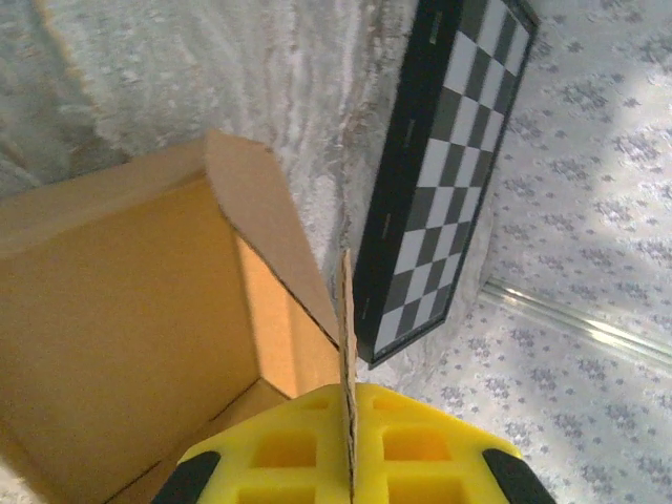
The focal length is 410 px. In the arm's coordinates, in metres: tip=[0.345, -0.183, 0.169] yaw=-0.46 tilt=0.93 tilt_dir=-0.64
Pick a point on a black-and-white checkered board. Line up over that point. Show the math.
Black-and-white checkered board: pixel (490, 39)
Spot straight below the gripper: (58, 218)
Offset right in the picture ≈ 0.344 m
Offset up in the picture ≈ 0.038 m
Picture right, in the arm's axes = (cos(yaw), sin(yaw)) = (cos(-0.46), sin(-0.46)) = (0.896, -0.444)
Picture up, in the arm's axes = (-sin(yaw), cos(yaw)) = (0.444, 0.896)
Move = offset right × picture right + offset up × picture up = 0.344 × (0.896, -0.444) + 0.038 × (0.444, 0.896) = (0.325, -0.119) m
New position = tip + move = (0.345, -0.183) + (0.325, -0.119) = (0.670, -0.302) m
Length of the move = √(0.325² + (-0.119)²) = 0.346 m
Already lined up (within 0.02 m)? 0.346 ≥ 0.02, so no
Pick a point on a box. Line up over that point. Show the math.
Box: pixel (166, 309)
Spot straight below the gripper: (58, 218)
Offset right in the picture ≈ 0.030 m
Offset up in the picture ≈ -0.070 m
Picture right, in the arm's axes = (cos(yaw), sin(yaw)) = (cos(-0.46), sin(-0.46)) = (0.896, -0.444)
Picture up, in the arm's axes = (-sin(yaw), cos(yaw)) = (0.444, 0.896)
Move = offset right × picture right + offset up × picture up = 0.030 × (0.896, -0.444) + (-0.070) × (0.444, 0.896) = (-0.004, -0.076) m
New position = tip + move = (0.345, -0.183) + (-0.004, -0.076) = (0.341, -0.259) m
Length of the move = √((-0.004)² + (-0.076)²) = 0.076 m
Already lined up (within 0.02 m)? 0.076 ≥ 0.02, so no
